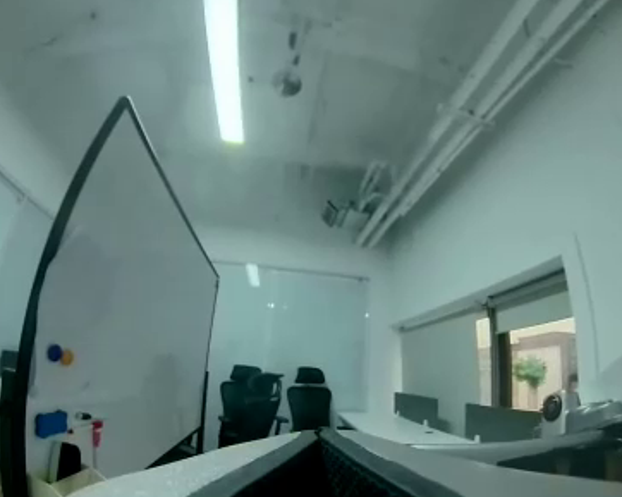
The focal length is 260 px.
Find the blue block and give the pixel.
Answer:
(54,425)

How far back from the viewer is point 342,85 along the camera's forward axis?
2291 millimetres

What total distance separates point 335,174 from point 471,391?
289.4cm

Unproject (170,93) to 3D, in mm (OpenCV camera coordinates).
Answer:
(-1400, -1644, 2390)

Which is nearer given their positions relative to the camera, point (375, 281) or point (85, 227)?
point (85, 227)

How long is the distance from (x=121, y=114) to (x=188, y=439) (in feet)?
4.28

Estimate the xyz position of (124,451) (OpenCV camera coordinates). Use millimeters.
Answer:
(-505, 513, 462)

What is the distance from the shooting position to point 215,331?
2.63 metres

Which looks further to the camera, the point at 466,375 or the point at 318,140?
the point at 318,140

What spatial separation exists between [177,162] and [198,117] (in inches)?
33.77

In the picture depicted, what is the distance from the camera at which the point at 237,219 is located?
329.7cm

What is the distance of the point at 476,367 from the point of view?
1.73 metres

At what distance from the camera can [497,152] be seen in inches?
70.13

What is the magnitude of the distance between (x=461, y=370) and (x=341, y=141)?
260.3cm

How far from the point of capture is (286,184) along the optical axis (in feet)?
11.65

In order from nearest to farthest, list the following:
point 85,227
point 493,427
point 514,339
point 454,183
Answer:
point 85,227 < point 493,427 < point 514,339 < point 454,183

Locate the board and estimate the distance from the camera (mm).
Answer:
(122, 325), 541 mm

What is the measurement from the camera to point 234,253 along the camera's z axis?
3080 mm

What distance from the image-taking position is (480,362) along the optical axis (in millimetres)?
1713
